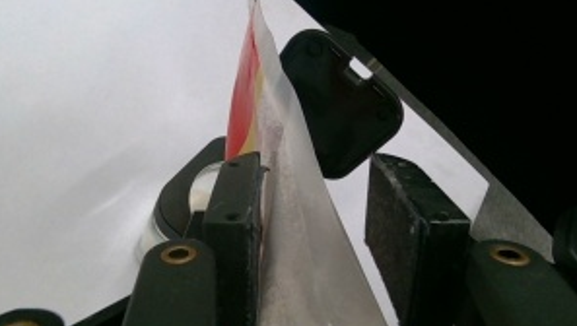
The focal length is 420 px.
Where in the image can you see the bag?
(300, 270)

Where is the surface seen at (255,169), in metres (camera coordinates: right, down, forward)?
(-0.008, 0.002, 0.100)

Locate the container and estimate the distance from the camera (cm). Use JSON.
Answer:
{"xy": [175, 204], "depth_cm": 21.8}

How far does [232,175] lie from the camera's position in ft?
0.32

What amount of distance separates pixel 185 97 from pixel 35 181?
0.437ft

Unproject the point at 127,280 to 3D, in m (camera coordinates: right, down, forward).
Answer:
(-0.104, 0.076, 0.264)

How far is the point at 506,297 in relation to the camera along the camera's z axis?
64 millimetres

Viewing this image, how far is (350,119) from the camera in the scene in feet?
0.74

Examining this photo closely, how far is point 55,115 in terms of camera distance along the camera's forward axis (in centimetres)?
29.4

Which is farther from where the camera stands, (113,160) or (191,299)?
(113,160)

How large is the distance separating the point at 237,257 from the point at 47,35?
321mm

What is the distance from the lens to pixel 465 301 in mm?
79

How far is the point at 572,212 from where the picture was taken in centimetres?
37.1

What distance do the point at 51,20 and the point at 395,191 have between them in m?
0.34

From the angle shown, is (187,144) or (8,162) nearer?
(8,162)

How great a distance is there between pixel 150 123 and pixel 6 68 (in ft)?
0.34

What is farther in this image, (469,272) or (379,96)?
(379,96)

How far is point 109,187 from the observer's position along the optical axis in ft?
0.94

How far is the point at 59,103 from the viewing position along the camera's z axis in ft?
0.98
